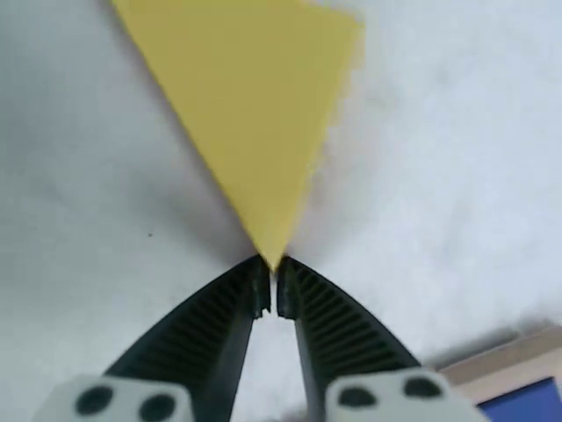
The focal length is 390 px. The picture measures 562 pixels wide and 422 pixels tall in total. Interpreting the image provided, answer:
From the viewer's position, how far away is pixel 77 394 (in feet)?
0.234

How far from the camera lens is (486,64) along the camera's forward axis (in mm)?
105

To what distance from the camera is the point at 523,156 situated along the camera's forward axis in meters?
0.115

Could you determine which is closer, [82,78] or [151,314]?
[82,78]

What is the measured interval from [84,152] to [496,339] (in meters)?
0.146

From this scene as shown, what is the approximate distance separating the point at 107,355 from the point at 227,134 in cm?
8.8

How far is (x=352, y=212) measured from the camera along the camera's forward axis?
0.391ft

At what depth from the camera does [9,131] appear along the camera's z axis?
10.7 cm

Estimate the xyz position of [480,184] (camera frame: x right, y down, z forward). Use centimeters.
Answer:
(5.6, -0.8, 11.8)

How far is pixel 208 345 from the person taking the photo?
90 millimetres

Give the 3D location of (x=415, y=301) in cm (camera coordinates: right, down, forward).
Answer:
(4.2, 3.0, 13.2)

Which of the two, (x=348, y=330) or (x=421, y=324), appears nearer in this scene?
(x=348, y=330)

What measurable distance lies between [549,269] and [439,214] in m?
0.044

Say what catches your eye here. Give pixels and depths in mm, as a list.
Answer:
- triangle (249, 114): 108 mm

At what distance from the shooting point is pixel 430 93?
107 mm

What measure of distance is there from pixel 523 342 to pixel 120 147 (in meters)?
0.145

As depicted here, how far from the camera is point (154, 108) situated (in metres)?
0.106

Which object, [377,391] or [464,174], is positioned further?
[464,174]
